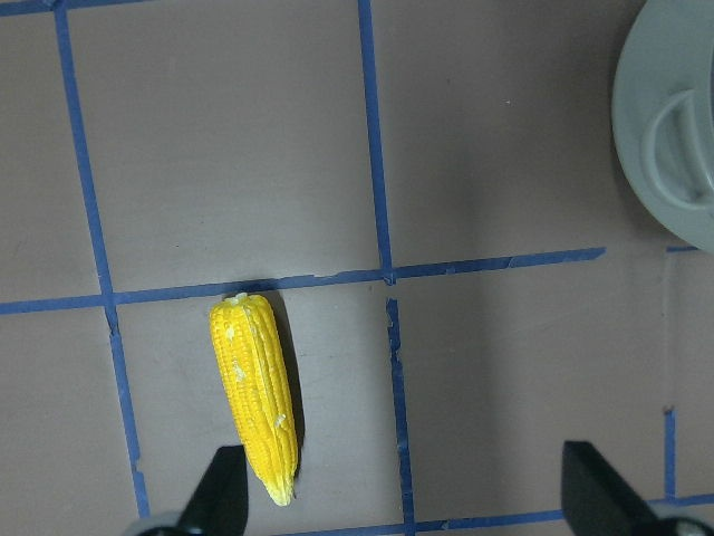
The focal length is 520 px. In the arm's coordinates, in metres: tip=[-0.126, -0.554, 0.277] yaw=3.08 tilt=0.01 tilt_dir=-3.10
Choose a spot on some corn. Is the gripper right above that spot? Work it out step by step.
Corn: pixel (243, 334)
Spot straight below the gripper: (372, 299)
Offset right in the image ≈ -0.101 m
Offset up in the image ≈ -0.016 m
Image right, in the arm's axes = (cos(yaw), sin(yaw)) = (cos(3.08), sin(3.08)) = (-0.998, 0.062)
Image up, in the arm's axes = (-sin(yaw), cos(yaw)) = (-0.062, -0.998)
Move = offset right × image right + offset up × image up = -0.101 × (-0.998, 0.062) + (-0.016) × (-0.062, -0.998) = (0.102, 0.010) m
Goal = tip + move = (-0.126, -0.554) + (0.102, 0.010) = (-0.024, -0.544) m
Distance to move = √(0.102² + 0.010²) = 0.102 m
Lined up (within 0.02 m)? 0.102 ≥ 0.02, so no
